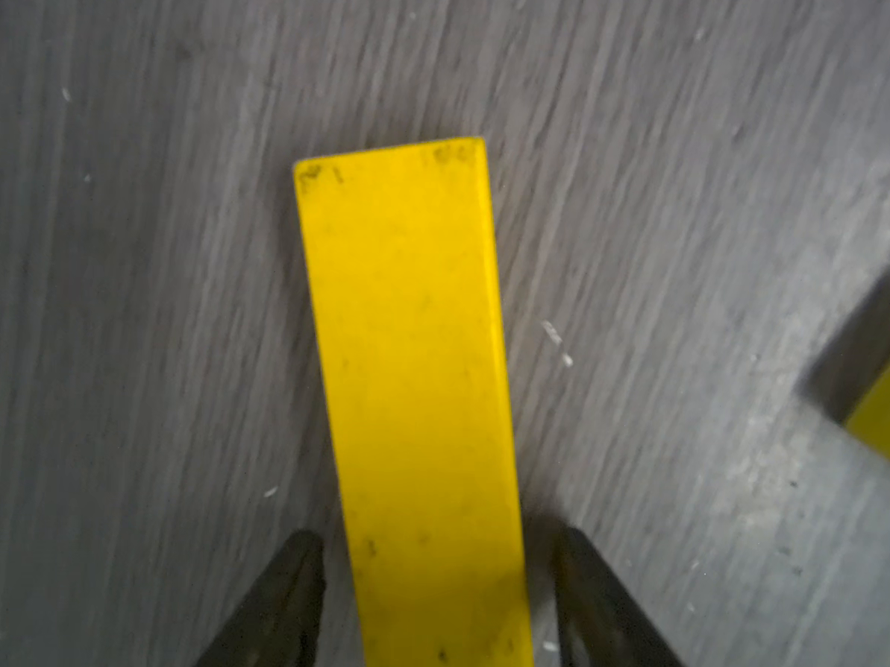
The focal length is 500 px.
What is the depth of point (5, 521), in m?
0.103
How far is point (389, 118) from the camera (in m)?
0.084
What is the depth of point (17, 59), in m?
0.089
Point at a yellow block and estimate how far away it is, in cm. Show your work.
Location: (397, 222)
Edges: (333, 444), (510, 421)
Size in the image = sqrt((510 - 333)**2 + (444 - 421)**2) = 178 px
True size ~ 2.8 cm
Depth = focal length * true size / size in the image = 500 * 2.8 / 178 = 7.9 cm
